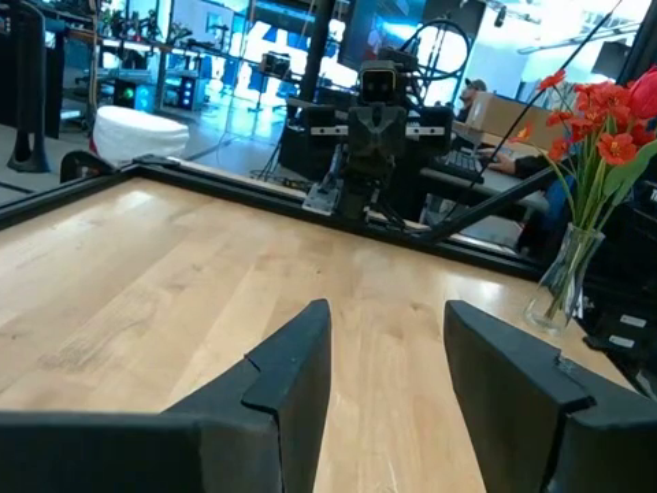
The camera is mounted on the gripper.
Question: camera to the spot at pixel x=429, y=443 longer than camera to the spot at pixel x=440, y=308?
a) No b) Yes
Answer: a)

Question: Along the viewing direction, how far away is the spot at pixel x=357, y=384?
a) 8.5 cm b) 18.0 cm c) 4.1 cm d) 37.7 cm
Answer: d)

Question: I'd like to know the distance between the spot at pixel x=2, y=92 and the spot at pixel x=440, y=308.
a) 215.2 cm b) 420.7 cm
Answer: b)

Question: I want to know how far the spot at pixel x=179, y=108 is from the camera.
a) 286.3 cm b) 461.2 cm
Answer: b)

